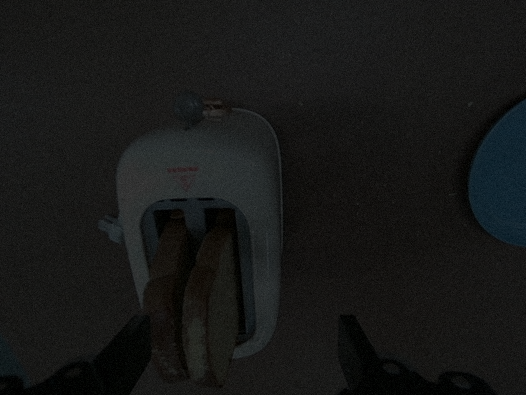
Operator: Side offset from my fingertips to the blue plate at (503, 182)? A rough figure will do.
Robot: 30 centimeters to the right
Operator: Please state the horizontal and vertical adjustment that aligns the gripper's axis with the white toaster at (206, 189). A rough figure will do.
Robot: 4 centimeters to the left; 6 centimeters up
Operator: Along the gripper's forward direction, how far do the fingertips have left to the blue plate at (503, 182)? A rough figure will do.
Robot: 23 centimeters
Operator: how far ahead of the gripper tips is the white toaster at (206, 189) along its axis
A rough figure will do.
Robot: 9 centimeters
